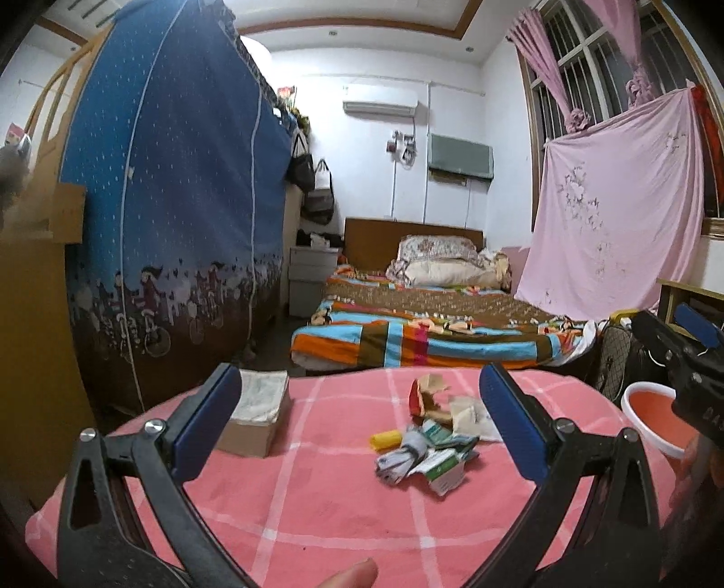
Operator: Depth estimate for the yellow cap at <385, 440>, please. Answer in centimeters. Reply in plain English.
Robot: Approximately 22.6 centimeters.
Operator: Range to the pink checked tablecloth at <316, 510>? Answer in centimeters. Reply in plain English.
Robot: About 15.2 centimeters.
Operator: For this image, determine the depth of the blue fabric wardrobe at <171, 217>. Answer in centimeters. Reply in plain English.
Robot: It's roughly 67.7 centimeters from the lens.
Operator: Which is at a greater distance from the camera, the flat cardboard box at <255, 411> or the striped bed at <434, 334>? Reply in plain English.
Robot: The striped bed, by depth.
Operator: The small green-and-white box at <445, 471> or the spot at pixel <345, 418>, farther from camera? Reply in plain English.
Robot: The spot at pixel <345, 418> sits farther back.
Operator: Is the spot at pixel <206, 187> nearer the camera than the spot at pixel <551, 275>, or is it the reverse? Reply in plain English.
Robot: I'd say the spot at pixel <206, 187>.
